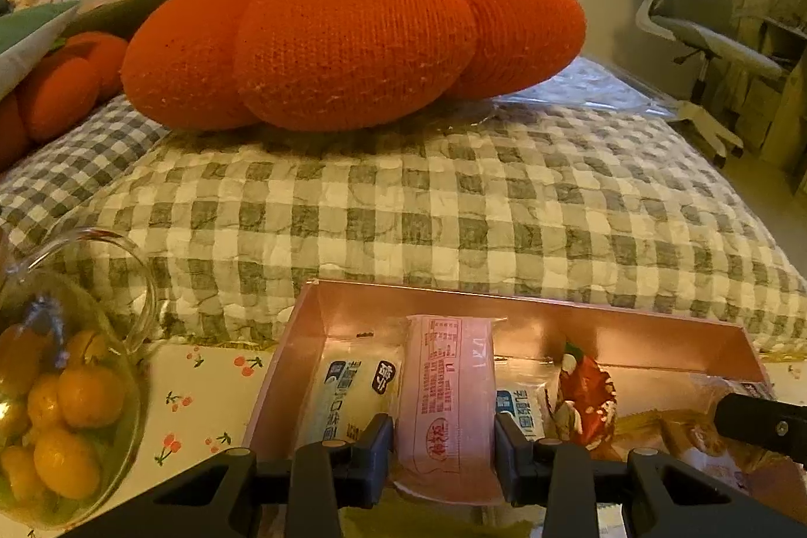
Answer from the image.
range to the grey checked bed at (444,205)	23.6 cm
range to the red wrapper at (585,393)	19.0 cm
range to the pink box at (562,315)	21.9 cm
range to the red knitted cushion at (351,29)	17.9 cm
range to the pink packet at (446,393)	15.1 cm
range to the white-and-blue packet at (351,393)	19.5 cm
